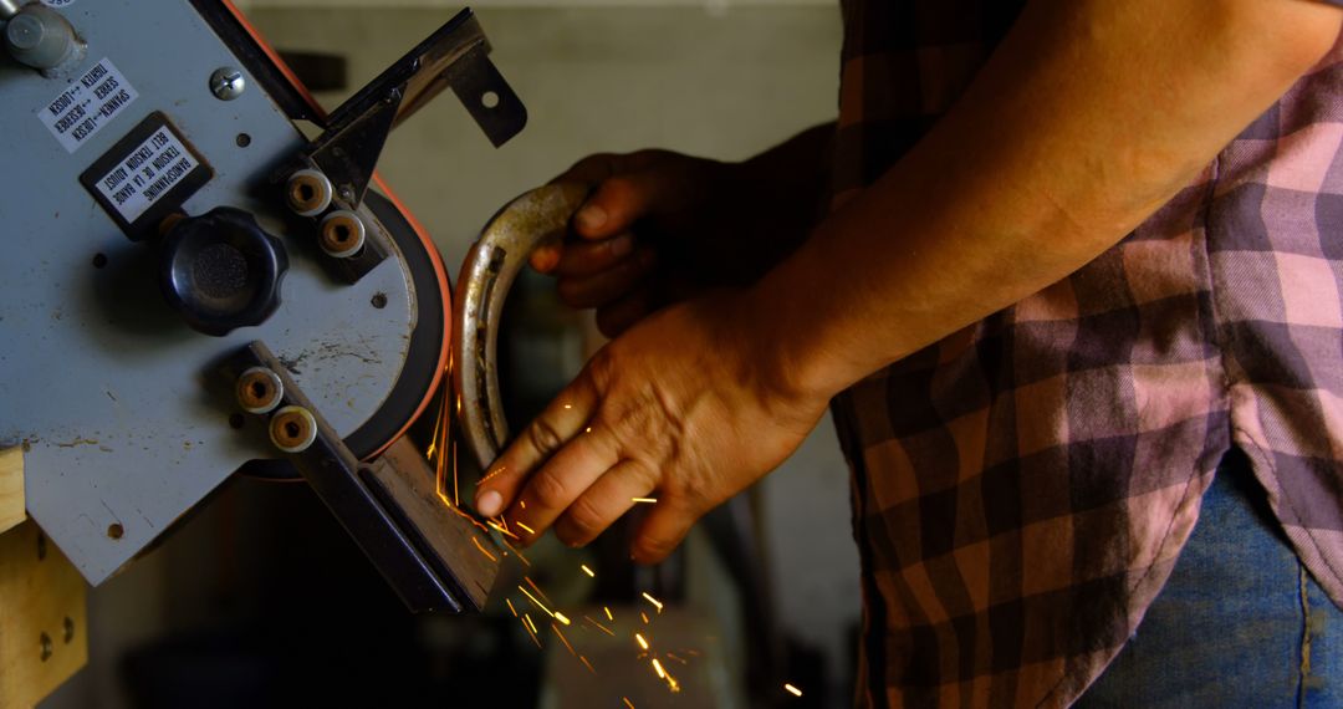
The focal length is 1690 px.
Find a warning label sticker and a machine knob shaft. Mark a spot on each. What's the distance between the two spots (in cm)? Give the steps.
Warning label sticker: pixel (147, 173), depth ≈ 82.5 cm
Machine knob shaft: pixel (221, 270), depth ≈ 82.1 cm
Offset across the image ≈ 6.1 cm
Depth offset = 82.5 - 82.1 = 0.4 cm
Distance = √(offset across the image² + depth offset²) = √(6.1² + 0.4²) = 6.1 cm
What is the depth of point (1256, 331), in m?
0.789
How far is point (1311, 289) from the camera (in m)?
0.797
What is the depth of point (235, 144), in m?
0.837
